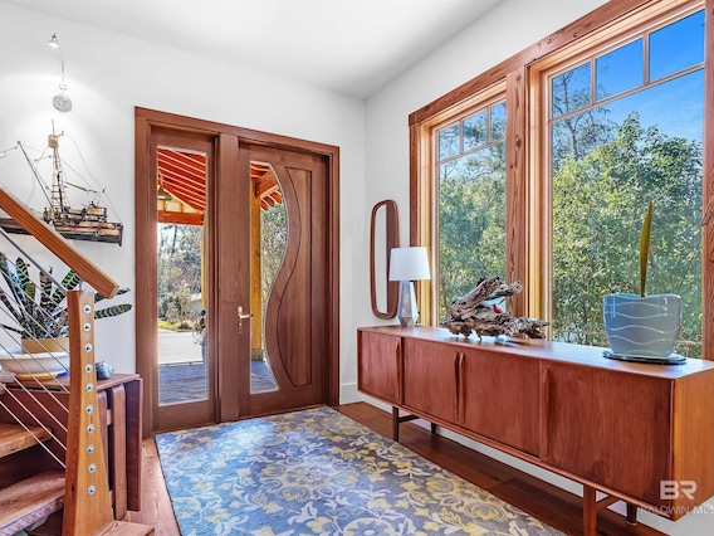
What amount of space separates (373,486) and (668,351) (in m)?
1.62

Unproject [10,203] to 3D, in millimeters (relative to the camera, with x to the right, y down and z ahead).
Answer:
(-1337, -249, 1575)

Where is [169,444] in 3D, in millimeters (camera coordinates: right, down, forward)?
(-1369, 1285, 3012)

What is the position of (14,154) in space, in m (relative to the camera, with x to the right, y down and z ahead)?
(-2.27, -0.75, 2.71)

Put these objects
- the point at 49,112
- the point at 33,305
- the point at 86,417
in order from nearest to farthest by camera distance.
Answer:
the point at 86,417 < the point at 33,305 < the point at 49,112

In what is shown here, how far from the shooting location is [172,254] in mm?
3417

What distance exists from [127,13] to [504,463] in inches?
155

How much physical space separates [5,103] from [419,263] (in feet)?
9.86

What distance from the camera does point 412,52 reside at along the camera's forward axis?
11.2 feet

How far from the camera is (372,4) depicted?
9.22 ft

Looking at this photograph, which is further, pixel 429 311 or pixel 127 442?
pixel 429 311

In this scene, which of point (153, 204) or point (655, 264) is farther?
point (153, 204)

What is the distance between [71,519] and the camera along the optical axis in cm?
147

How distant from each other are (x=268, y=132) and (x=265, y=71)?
0.53m

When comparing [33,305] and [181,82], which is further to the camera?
[181,82]

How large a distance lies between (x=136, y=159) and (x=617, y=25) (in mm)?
3202

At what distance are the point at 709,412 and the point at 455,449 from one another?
1604 mm

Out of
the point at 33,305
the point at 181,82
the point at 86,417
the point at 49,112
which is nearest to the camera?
the point at 86,417

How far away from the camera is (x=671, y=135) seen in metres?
2.12

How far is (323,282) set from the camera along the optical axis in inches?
163

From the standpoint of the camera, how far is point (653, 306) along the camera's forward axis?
1769mm

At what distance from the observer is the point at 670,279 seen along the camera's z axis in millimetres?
2120

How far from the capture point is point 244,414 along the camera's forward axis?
3.66 metres
